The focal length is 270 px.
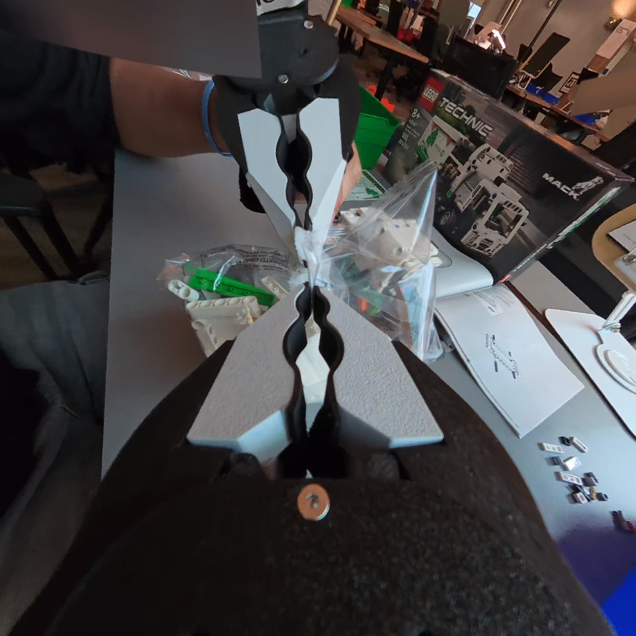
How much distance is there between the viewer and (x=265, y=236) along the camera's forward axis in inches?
14.65

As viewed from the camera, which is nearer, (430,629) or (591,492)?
(430,629)

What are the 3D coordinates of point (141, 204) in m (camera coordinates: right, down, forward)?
(-0.224, -0.144, 0.340)

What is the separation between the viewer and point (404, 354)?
8.9 centimetres

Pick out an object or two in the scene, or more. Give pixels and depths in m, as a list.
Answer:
- bag (378,247): 0.149 m
- instruction booklet (509,364): 0.350 m
- lego box (516,172): 0.397 m
- green bin (371,131): 0.539 m

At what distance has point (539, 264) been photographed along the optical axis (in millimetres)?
571

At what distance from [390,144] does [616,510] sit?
74.4 centimetres

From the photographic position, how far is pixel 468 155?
1.471ft

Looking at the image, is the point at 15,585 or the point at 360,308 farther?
the point at 15,585

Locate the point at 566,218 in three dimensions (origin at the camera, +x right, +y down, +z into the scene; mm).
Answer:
(336, -134, 361)

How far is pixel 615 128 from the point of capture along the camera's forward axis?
4.828 meters

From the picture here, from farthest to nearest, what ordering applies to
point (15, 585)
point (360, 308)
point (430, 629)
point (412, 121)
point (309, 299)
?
point (412, 121), point (15, 585), point (360, 308), point (309, 299), point (430, 629)

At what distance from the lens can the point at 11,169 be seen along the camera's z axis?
779 mm

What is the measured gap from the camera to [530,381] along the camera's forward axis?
346mm

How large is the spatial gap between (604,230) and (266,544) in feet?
1.801

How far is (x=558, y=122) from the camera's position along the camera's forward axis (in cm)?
466.7

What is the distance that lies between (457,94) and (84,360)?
70.4 centimetres

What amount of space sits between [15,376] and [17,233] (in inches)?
27.73
